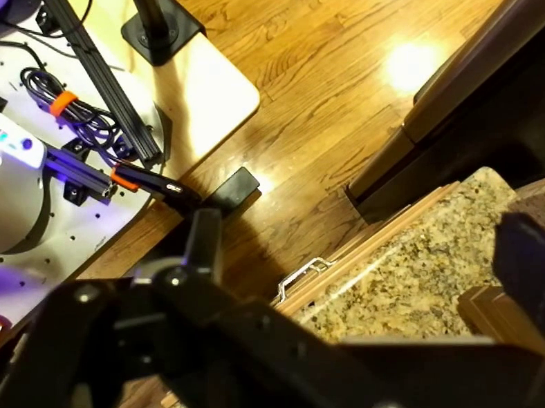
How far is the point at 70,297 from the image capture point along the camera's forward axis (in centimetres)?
10.6

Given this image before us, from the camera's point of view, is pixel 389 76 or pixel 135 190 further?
pixel 389 76

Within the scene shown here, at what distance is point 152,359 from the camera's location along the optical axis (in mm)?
117

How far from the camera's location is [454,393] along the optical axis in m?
0.085

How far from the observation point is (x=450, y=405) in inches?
3.25

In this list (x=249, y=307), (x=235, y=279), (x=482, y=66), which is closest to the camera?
(x=249, y=307)

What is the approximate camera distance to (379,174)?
4.034 feet

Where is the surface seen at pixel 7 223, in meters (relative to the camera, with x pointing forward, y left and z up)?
(0.521, 0.274, -0.020)

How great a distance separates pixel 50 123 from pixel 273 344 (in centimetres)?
61.2

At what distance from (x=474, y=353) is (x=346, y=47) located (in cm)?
169.5

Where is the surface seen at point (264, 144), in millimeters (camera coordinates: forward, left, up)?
(1636, 26, 193)

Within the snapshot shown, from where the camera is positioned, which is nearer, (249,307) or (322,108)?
(249,307)

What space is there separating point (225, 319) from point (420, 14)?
183.2 centimetres

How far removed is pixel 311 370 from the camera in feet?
0.265

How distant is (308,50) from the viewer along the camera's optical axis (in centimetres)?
167.3

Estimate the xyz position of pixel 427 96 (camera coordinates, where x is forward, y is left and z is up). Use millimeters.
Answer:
(755, -230, 160)

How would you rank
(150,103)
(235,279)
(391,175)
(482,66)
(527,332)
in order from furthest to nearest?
1. (235,279)
2. (391,175)
3. (150,103)
4. (482,66)
5. (527,332)

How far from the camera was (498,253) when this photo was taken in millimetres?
162

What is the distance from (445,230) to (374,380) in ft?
1.934

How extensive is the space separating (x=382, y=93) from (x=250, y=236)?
2.122ft

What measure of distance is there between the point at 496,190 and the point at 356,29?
119.8 cm

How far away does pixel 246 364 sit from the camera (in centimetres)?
8.7

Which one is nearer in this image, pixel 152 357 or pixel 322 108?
pixel 152 357
